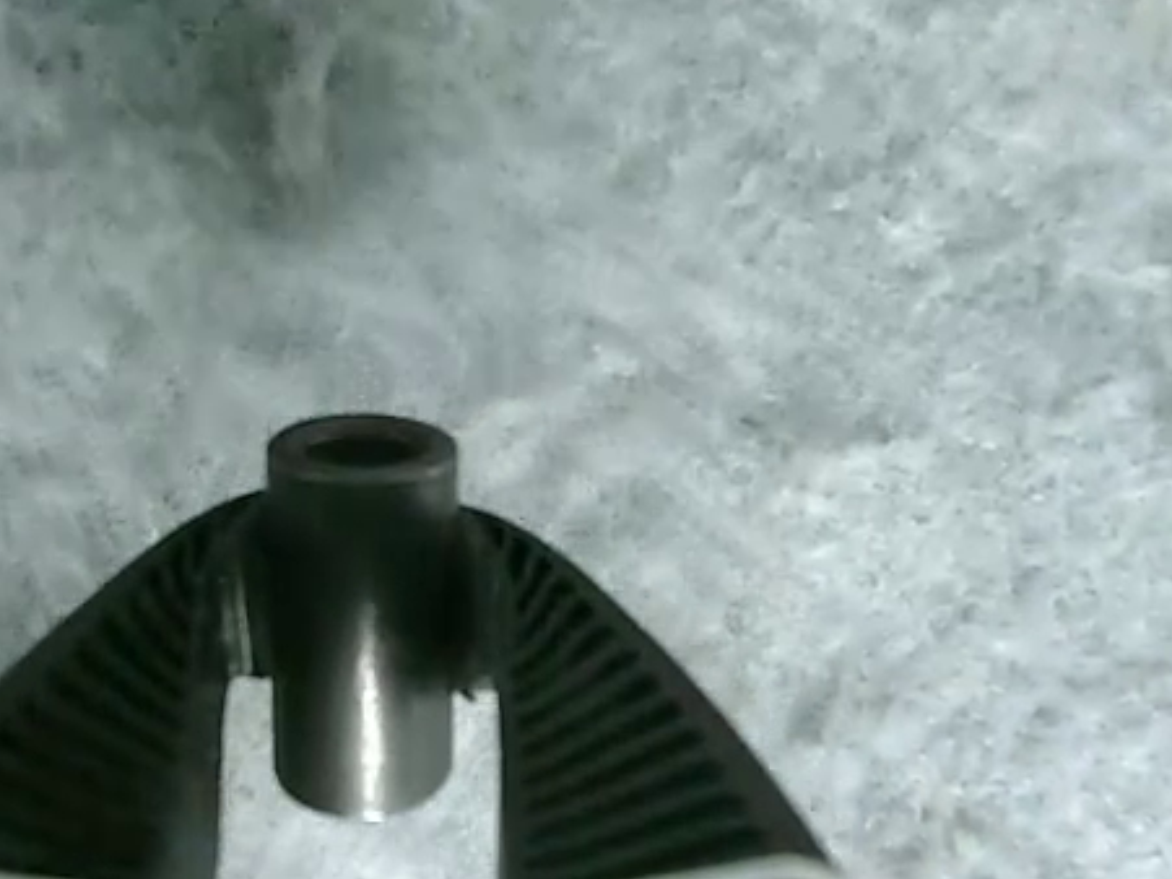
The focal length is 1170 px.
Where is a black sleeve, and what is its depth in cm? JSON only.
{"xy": [362, 664], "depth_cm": 11.4}
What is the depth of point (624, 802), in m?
0.09
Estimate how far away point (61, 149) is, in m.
0.17
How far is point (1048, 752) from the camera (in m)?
0.20
